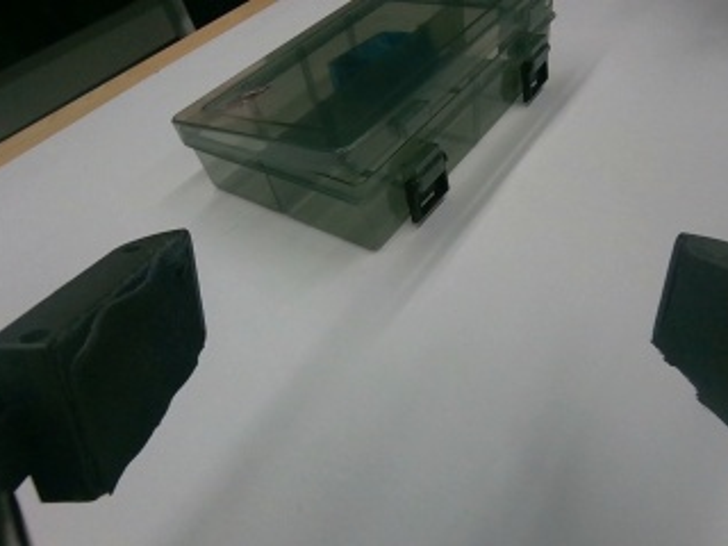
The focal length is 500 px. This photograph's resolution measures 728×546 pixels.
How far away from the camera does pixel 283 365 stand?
0.204m

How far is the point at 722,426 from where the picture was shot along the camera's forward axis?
150 mm

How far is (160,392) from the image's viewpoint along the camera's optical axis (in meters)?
0.083

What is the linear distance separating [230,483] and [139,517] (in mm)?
32

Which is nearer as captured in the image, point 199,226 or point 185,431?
point 185,431

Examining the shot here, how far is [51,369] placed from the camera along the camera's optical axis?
0.063 meters

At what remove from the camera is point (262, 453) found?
0.588 ft

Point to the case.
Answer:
(367, 108)

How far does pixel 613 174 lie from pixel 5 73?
5.819ft

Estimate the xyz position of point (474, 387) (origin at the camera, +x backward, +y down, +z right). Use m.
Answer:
(-0.178, 0.042, 0.040)

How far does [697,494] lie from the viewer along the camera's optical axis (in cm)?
13.9

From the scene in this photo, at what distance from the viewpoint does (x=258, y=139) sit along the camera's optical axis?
0.760 feet

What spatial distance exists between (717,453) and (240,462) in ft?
0.517

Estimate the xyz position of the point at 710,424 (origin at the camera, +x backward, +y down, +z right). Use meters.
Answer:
(-0.151, 0.049, 0.112)

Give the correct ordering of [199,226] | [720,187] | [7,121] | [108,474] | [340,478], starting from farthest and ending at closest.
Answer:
[7,121] > [199,226] > [720,187] > [340,478] > [108,474]

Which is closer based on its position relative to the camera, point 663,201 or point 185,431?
point 185,431

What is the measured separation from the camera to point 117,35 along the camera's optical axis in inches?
65.82
